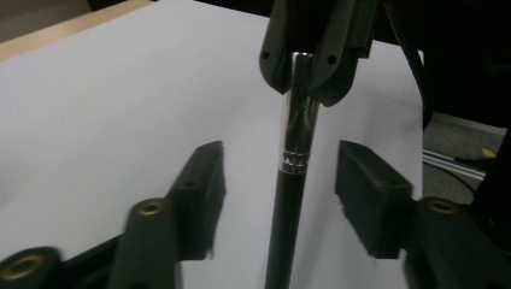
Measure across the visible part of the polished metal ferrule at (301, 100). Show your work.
Actual size ≈ 4.4 cm
Edges: (294, 174), (306, 53)
Size in pixels = sqrt((306 - 294)^2 + (174 - 53)^2) = 122 px
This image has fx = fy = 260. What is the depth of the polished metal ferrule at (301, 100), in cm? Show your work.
Depth = focal length * actual size / size in pixels = 260 * 4.4 / 122 = 9.4 cm
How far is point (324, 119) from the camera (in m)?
0.286
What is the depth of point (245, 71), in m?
0.347
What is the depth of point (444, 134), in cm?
122.4
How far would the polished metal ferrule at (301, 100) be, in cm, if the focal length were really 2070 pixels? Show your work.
Depth = focal length * actual size / size in pixels = 2070 * 4.4 / 122 = 74.7 cm
